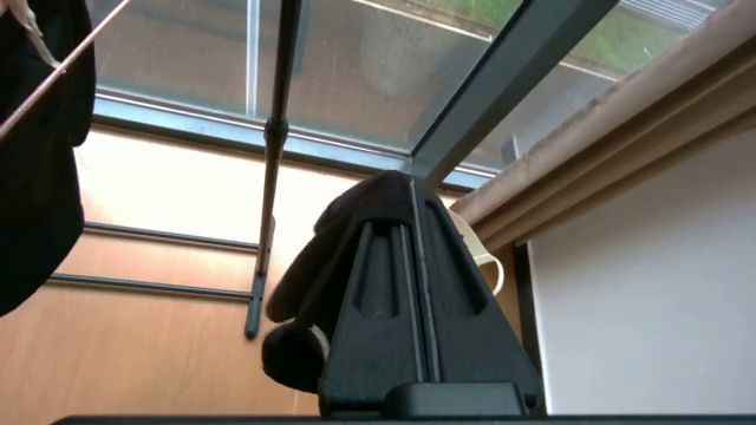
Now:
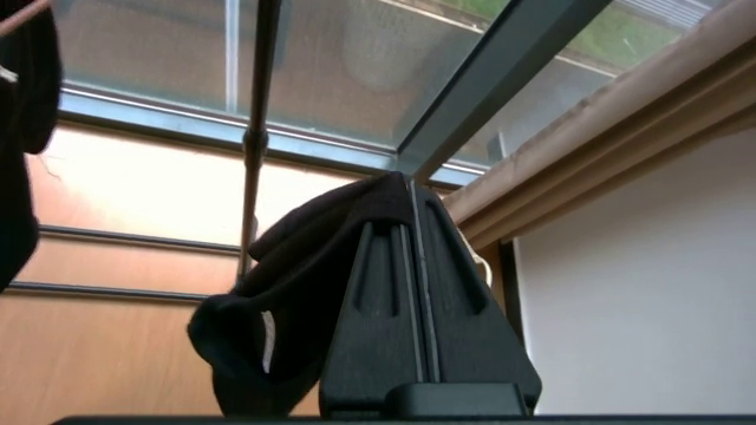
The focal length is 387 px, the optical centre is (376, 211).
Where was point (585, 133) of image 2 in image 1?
[595, 132]
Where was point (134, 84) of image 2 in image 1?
[161, 90]
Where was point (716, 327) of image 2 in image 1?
[731, 324]
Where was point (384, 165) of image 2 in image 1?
[399, 168]
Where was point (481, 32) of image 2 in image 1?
[492, 36]
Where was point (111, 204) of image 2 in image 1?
[138, 202]
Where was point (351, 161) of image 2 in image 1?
[367, 164]
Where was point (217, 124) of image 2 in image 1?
[238, 127]
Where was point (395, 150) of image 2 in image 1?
[409, 153]
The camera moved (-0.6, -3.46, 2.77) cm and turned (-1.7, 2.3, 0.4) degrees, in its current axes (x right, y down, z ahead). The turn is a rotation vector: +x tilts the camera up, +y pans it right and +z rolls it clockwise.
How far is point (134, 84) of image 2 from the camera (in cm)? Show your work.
Same point in image 1: (161, 90)
Lens distortion: small
Without the rotation = (161, 90) rotated by (1.7, -2.3, -0.4) degrees = (137, 76)
Shift in y = 76 - 84 = -8 px, too small to triangulate
Estimated depth ≈ 116.8 cm
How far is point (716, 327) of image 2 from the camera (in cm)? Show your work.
Same point in image 1: (731, 324)
Lens distortion: small
Without the rotation = (731, 324) rotated by (1.7, -2.3, -0.4) degrees = (701, 306)
Shift in y = 306 - 327 = -21 px
Pixels from centre = 306 - 211 = 95 px
Depth = (focal length * move down - pixels from centre * move ahead) / shift = (387 * (-3.46) - 95 * 2.77) / (-21) = (-1339.02 - 263.15) / (-21) = -1602.17 / (-21) = 76.3 cm
